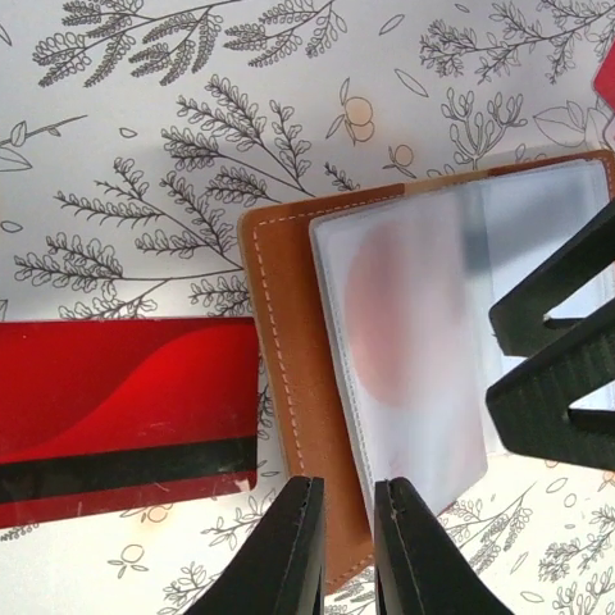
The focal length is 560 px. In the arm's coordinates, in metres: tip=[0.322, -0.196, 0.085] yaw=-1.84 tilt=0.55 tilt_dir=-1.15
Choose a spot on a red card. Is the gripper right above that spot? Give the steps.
Red card: pixel (85, 417)
Spot straight below the gripper: (275, 432)
Gap right in the image ≈ -0.043 m
Gap up in the image ≈ 0.001 m
Image right, in the arm's axes = (cos(yaw), sin(yaw)) = (cos(-1.84), sin(-1.84)) = (-0.266, -0.964)
Image up, in the arm's axes = (-sin(yaw), cos(yaw)) = (0.964, -0.266)
Move = gap right × image right + gap up × image up = -0.043 × (-0.266, -0.964) + 0.001 × (0.964, -0.266) = (0.012, 0.041) m
Target = tip + move = (0.322, -0.196) + (0.012, 0.041) = (0.334, -0.155) m
Distance to move = √(0.012² + 0.041²) = 0.043 m
Lined up (within 0.02 m)? 0.043 ≥ 0.02, so no
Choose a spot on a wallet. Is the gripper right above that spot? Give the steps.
Wallet: pixel (273, 227)
Spot straight below the gripper: (275, 432)
Gap right in the image ≈ 0.000 m
Gap up in the image ≈ 0.050 m
Image right, in the arm's axes = (cos(yaw), sin(yaw)) = (cos(-1.84), sin(-1.84)) = (-0.266, -0.964)
Image up, in the arm's axes = (-sin(yaw), cos(yaw)) = (0.964, -0.266)
Move = gap right × image right + gap up × image up = 0.000 × (-0.266, -0.964) + 0.050 × (0.964, -0.266) = (0.048, -0.013) m
Target = tip + move = (0.322, -0.196) + (0.048, -0.013) = (0.370, -0.209) m
Distance to move = √(0.048² + (-0.013)²) = 0.050 m
Lined up (within 0.02 m)? 0.050 ≥ 0.02, so no
